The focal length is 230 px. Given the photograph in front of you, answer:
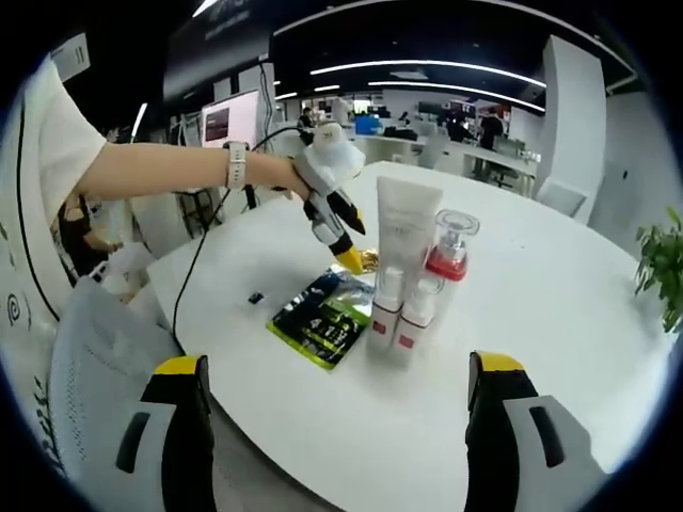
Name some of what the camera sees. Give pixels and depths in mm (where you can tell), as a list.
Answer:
- gold foil sachet (368, 259): 408 mm
- green-and-black sachet (320, 318): 297 mm
- perfume bottle (448, 251): 177 mm
- round white table (534, 309)
- tall white tube (406, 229): 196 mm

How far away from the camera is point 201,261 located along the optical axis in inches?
16.67

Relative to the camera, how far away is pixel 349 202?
1.211ft

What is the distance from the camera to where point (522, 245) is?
17.01 inches

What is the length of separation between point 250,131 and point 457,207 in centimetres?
68.7

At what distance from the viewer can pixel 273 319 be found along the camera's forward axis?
298 millimetres

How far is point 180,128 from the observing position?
0.904 meters

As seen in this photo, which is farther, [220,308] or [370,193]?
[370,193]

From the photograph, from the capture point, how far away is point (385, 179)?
189 millimetres

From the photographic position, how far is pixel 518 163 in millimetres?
1937

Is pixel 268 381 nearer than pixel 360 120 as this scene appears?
Yes

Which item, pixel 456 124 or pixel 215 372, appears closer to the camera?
pixel 215 372

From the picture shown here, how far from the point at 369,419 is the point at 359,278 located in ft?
0.733

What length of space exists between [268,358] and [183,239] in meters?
1.769

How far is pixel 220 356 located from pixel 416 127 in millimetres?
3561

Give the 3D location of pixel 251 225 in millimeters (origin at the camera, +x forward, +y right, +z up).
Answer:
(547, -222, 81)

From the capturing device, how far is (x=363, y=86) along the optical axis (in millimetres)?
4058

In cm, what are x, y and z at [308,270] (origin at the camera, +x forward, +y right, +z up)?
(39.0, -5.1, -2.3)
